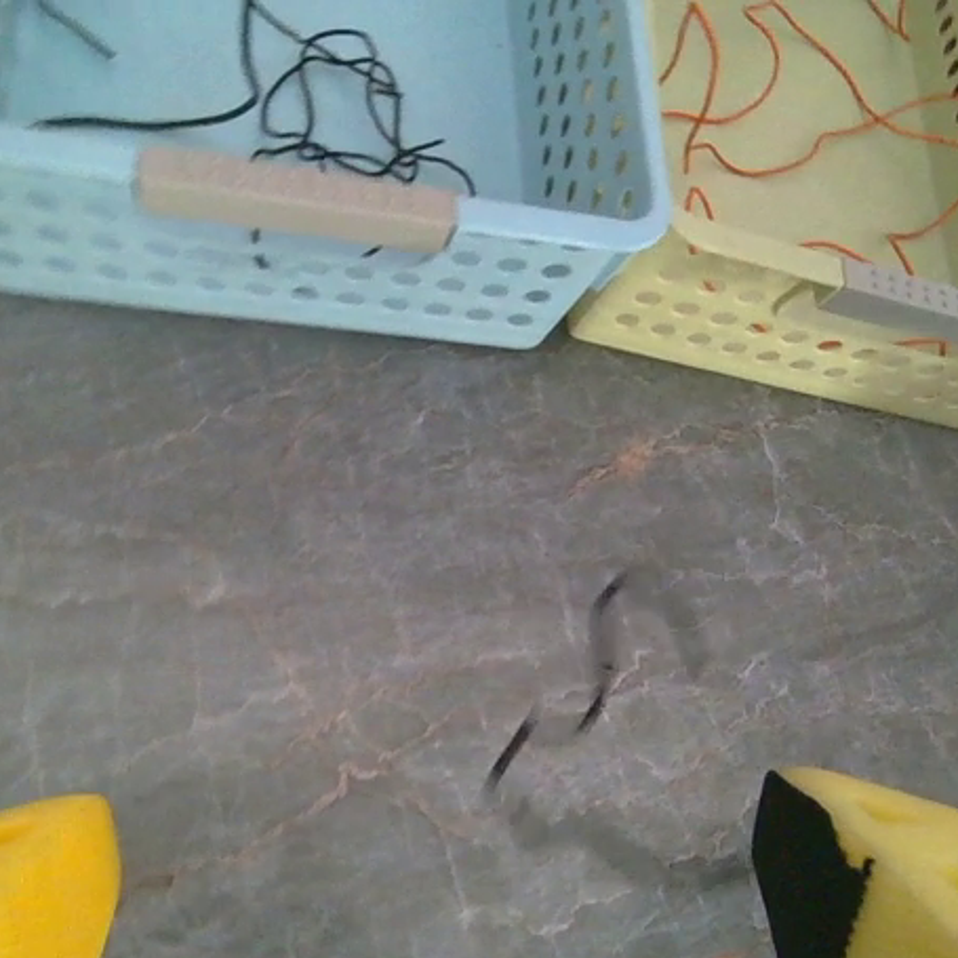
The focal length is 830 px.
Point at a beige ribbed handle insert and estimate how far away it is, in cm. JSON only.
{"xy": [184, 184], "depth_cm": 19.7}
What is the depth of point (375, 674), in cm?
25.5
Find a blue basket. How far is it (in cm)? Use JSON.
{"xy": [540, 93], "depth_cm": 32.6}
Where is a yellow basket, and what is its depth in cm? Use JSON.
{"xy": [731, 295], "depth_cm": 27.4}
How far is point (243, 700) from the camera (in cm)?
24.3
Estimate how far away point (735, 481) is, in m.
0.32
